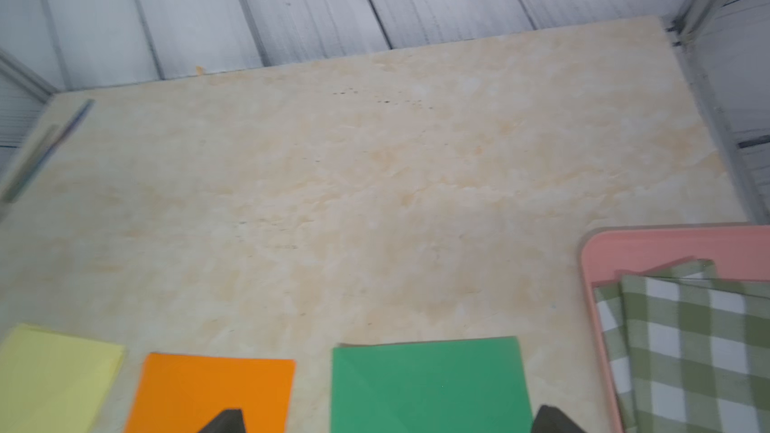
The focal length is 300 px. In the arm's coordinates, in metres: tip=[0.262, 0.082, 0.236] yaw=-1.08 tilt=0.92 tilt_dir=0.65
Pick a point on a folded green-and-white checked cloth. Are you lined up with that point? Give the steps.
Folded green-and-white checked cloth: pixel (723, 357)
Spot straight below the gripper: (437, 397)
Gap right in the picture ≈ 0.241 m
Gap up in the picture ≈ 0.033 m
Picture right, in the arm's axes = (cos(yaw), sin(yaw)) = (cos(-1.08), sin(-1.08)) = (0.471, -0.882)
Picture up, in the arm's axes = (-sin(yaw), cos(yaw)) = (0.882, 0.471)
Move = gap right × picture right + gap up × picture up = 0.241 × (0.471, -0.882) + 0.033 × (0.882, 0.471) = (0.143, -0.197) m
New position = tip + move = (0.262, 0.082) + (0.143, -0.197) = (0.405, -0.115) m
Length of the move = √(0.143² + (-0.197)²) = 0.243 m
Lined up (within 0.02 m)? 0.243 ≥ 0.02, so no
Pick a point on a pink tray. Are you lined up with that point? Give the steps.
Pink tray: pixel (666, 244)
Spot straight below the gripper: (437, 397)
Gap right in the picture ≈ 0.242 m
Gap up in the picture ≈ 0.136 m
Picture right, in the arm's axes = (cos(yaw), sin(yaw)) = (cos(-1.08), sin(-1.08)) = (0.471, -0.882)
Picture up, in the arm's axes = (-sin(yaw), cos(yaw)) = (0.882, 0.471)
Move = gap right × picture right + gap up × picture up = 0.242 × (0.471, -0.882) + 0.136 × (0.882, 0.471) = (0.234, -0.149) m
New position = tip + move = (0.262, 0.082) + (0.234, -0.149) = (0.496, -0.067) m
Length of the move = √(0.234² + (-0.149)²) = 0.277 m
Lined up (within 0.02 m)? 0.277 ≥ 0.02, so no
